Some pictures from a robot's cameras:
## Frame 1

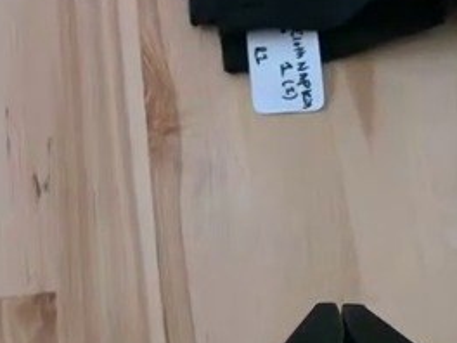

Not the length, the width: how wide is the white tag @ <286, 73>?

3.7 centimeters

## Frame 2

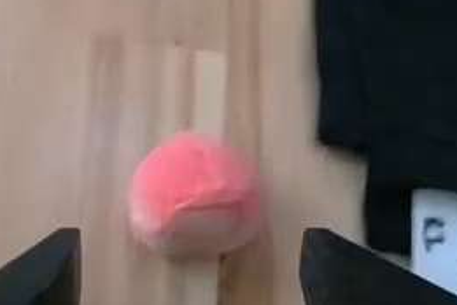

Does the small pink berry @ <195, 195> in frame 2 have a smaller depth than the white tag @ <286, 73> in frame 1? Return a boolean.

True

